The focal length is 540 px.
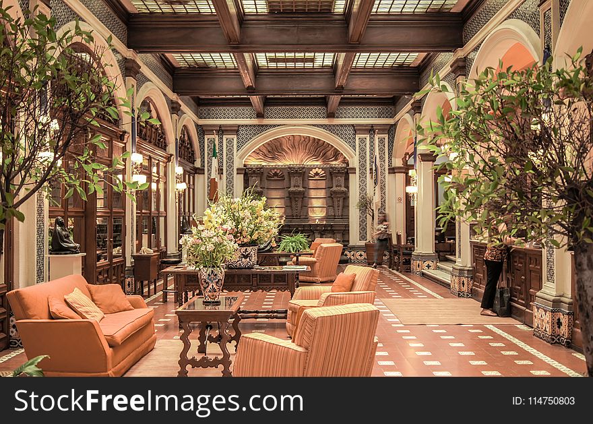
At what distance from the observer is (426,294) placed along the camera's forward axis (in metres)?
10.3

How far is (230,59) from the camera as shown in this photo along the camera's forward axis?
39.4 ft

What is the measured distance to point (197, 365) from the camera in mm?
4824

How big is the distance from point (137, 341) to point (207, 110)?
11929mm

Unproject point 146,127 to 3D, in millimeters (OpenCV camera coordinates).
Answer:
(-3144, -1767, 11328)

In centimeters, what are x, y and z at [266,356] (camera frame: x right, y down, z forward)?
(-20, 95, 356)

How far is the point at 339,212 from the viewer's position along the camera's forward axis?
16.7 metres

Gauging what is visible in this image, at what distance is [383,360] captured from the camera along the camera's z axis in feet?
17.9

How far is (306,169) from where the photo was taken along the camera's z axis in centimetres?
1683

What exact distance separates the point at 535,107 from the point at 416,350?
4.17m

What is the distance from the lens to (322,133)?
53.6 feet

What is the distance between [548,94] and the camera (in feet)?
7.03

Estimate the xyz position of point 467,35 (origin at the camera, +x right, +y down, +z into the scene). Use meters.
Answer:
(2.94, -3.03, 9.27)

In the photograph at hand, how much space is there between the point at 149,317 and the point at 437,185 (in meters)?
12.8

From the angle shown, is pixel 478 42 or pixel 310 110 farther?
pixel 310 110

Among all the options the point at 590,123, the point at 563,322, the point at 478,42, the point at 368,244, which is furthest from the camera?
the point at 368,244

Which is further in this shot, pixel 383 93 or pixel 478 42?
pixel 383 93

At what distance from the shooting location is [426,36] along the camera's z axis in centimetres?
953

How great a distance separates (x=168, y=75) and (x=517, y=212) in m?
11.6

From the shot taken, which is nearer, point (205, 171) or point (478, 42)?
point (478, 42)

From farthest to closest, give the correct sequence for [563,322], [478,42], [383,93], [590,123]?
[383,93] → [478,42] → [563,322] → [590,123]

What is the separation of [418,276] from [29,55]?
11937mm

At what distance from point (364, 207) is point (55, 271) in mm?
10924
